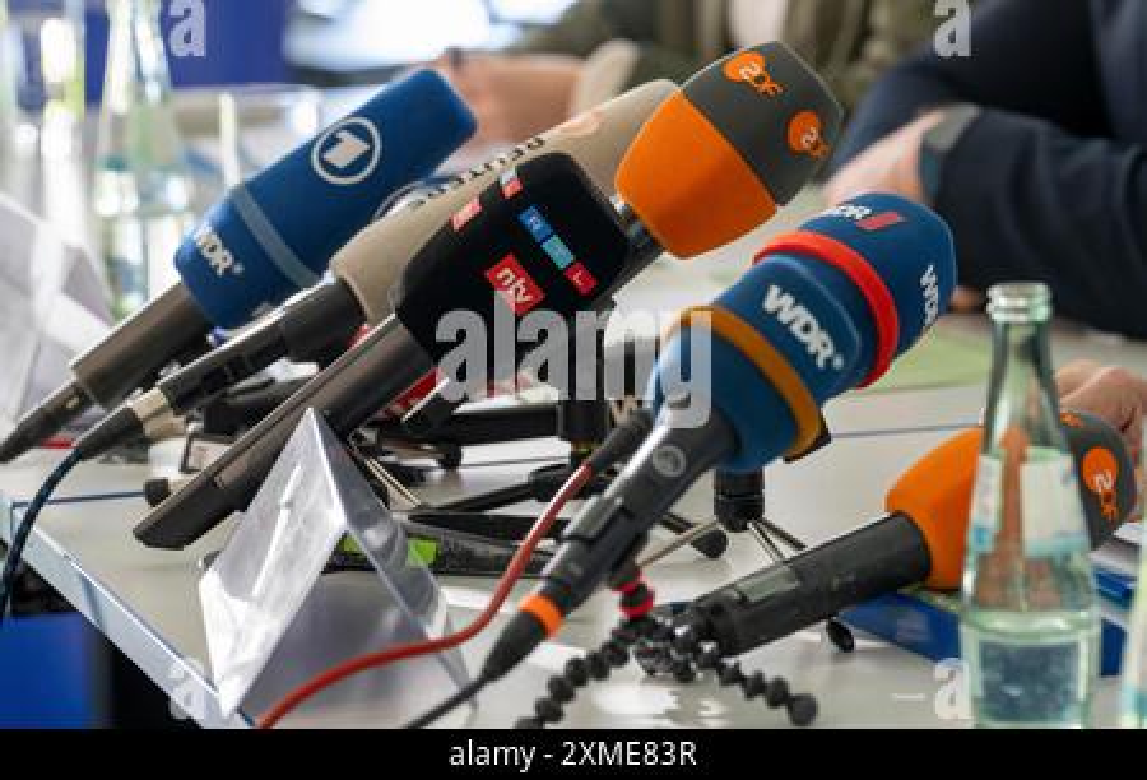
Tell me how wide the transparent plastic stand at pixel (317, 605) is.
Options: 0.06 meters | 0.10 meters
0.10 meters
How far does the camera sit from the clear glass bottle at pixel (1028, 544)?
Options: 0.60 meters | 1.28 meters
1.28 meters
Looking at this photo, what's the depth of the microphone windscreen at pixel (447, 200)?
Options: 1.64 meters | 3.34 meters | 0.81 meters
1.64 meters
